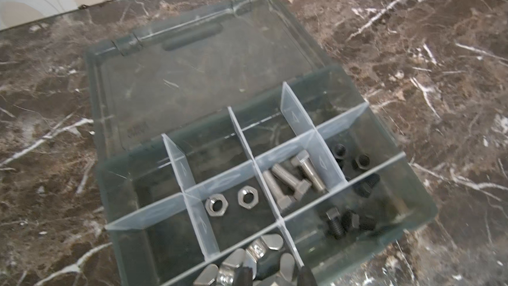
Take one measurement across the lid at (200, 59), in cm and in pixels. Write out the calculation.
True size ≈ 32.5 cm
Edges: (92, 106), (294, 20)
Apparent size = √((294 - 92)² + (106 - 20)²) = 220 px
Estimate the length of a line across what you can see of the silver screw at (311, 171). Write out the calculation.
True size ≈ 4.8 cm
Edges: (296, 155), (324, 185)
Apparent size = √((324 - 296)² + (185 - 155)²) = 41 px
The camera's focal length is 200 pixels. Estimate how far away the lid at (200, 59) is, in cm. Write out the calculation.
Distance from the camera = focal length × true size / apparent size = 200 × 32.5 / 220 = 29.5 cm
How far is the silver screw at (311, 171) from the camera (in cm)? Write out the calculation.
Distance from the camera = focal length × true size / apparent size = 200 × 4.8 / 41 = 23.4 cm
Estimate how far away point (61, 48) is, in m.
0.301
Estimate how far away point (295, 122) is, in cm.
24.7
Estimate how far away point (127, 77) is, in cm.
28.9
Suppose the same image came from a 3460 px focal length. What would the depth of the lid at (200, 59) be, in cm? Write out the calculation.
Distance from the camera = focal length × true size / apparent size = 3460 × 32.5 / 220 = 511.1 cm
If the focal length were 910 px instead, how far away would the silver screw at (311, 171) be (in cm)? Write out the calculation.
Distance from the camera = focal length × true size / apparent size = 910 × 4.8 / 41 = 106.5 cm
